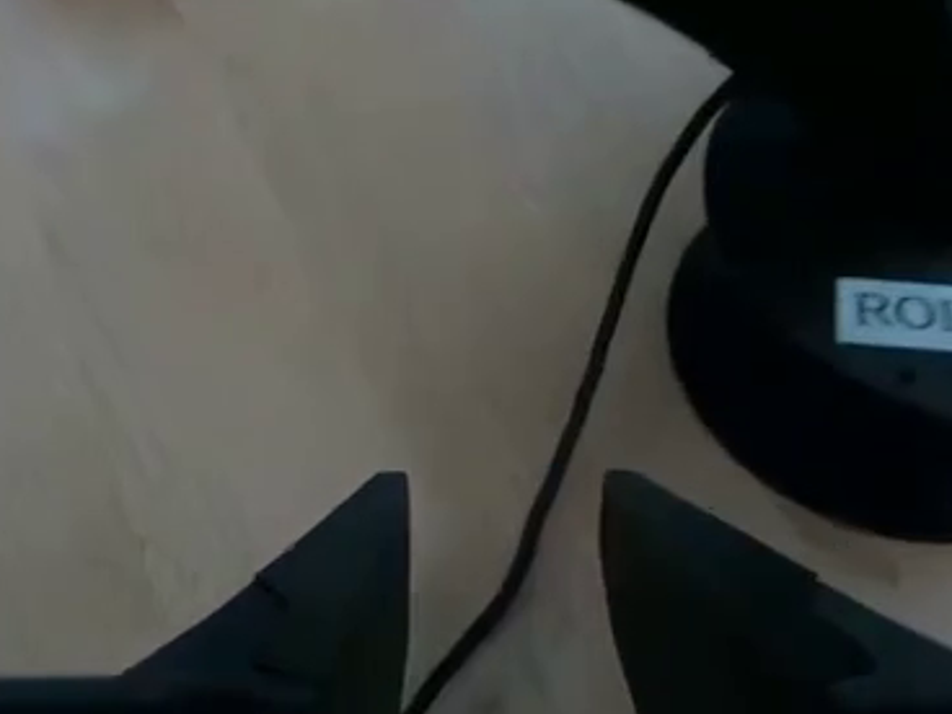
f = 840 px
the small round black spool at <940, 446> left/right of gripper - Right.
